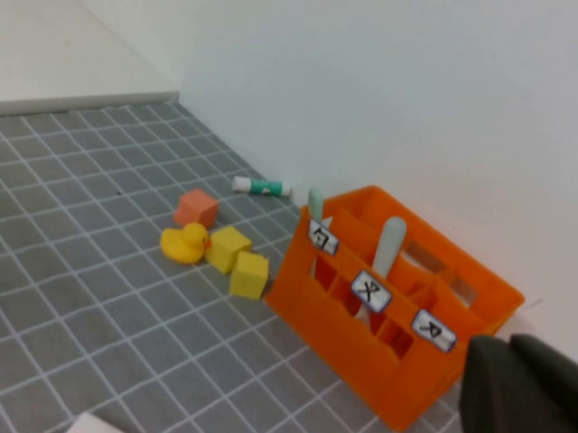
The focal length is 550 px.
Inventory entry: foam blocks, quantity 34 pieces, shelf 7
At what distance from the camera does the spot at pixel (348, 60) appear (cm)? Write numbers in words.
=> Sixty-eight centimetres.
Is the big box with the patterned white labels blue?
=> No, the big box with the patterned white labels is orange.
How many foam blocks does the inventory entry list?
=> The inventory entry lists 34 pieces.
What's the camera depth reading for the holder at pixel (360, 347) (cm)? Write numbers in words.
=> Fifty-two centimetres.
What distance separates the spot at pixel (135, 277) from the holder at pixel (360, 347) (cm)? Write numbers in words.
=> Twenty-four centimetres.
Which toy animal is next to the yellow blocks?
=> A yellow rubber duck is next to the yellow blocks.
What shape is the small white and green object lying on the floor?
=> It is shaped like a cylinder.
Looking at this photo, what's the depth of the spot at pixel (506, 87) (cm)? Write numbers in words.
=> Fifty-five centimetres.
